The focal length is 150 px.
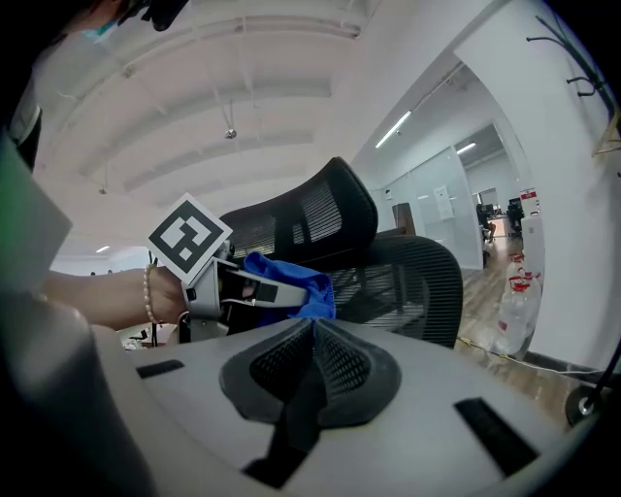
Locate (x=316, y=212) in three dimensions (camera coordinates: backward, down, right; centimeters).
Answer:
(-22.0, -5.3, 0.3)

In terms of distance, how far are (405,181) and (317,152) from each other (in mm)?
2350

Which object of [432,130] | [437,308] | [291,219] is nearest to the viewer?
[437,308]

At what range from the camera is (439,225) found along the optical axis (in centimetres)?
259.4

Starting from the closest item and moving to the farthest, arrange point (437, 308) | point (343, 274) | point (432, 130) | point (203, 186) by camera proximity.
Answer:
point (437, 308), point (343, 274), point (432, 130), point (203, 186)

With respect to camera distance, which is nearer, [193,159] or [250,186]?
[193,159]

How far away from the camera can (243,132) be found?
2440 millimetres

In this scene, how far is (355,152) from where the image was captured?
182.9cm

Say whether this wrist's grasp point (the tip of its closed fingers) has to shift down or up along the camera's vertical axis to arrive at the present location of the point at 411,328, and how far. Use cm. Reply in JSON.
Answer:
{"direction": "down", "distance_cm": 5.2}

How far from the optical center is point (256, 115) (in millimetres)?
2118

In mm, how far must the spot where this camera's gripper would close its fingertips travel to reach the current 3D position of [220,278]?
96

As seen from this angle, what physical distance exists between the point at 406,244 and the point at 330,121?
3021mm

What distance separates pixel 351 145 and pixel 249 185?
11.604 ft

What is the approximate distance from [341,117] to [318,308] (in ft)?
8.908

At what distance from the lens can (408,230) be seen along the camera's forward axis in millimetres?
1423

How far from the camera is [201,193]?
373.6cm

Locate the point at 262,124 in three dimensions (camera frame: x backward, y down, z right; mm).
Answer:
(-2393, -2501, -1078)

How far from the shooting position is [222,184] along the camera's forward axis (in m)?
3.764

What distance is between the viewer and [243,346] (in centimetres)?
6.1

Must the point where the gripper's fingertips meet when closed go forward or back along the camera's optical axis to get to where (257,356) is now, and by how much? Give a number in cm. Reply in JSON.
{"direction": "back", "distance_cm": 5.1}

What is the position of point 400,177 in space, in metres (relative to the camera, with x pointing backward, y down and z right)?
(-3.241, -1.786, 2.173)

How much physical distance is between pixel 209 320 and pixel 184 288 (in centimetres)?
3.9

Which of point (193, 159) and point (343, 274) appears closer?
point (343, 274)

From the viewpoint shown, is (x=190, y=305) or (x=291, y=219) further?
(x=291, y=219)

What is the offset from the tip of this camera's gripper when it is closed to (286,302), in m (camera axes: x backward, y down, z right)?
(-0.059, 0.013, -0.027)

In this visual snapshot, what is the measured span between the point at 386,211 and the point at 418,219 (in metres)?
1.079

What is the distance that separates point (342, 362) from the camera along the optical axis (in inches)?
2.81
